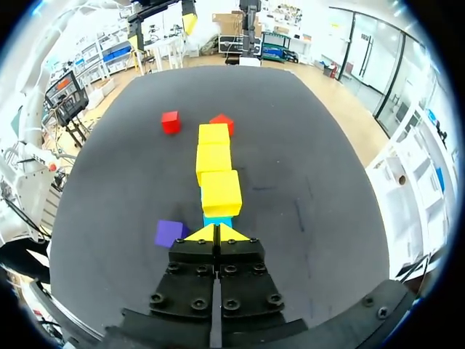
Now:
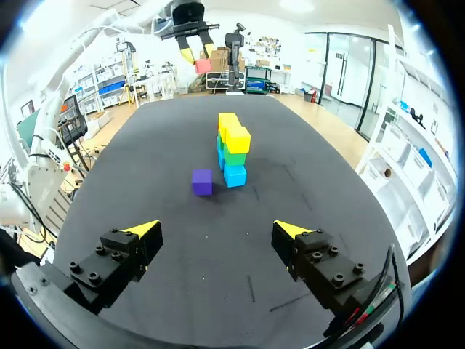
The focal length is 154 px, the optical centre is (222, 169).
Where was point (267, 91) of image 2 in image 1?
[285, 60]
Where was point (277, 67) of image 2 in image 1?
[297, 36]
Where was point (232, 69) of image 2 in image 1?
[247, 34]
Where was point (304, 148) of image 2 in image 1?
[326, 167]
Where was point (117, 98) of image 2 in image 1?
[123, 64]
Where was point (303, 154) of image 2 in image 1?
[323, 178]
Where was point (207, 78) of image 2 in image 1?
[220, 42]
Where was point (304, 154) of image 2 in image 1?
[324, 178]
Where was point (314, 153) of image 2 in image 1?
[337, 176]
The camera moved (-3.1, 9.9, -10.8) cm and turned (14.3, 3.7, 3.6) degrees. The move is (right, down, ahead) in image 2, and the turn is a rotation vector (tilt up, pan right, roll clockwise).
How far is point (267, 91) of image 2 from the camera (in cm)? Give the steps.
Match in image 1: (285, 60)
Lens distortion: too large to triangulate
Depth by eye ≈ 382.7 cm
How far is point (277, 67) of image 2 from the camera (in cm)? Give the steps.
Match in image 1: (297, 36)
Lens distortion: too large to triangulate
Depth by eye ≈ 374.9 cm
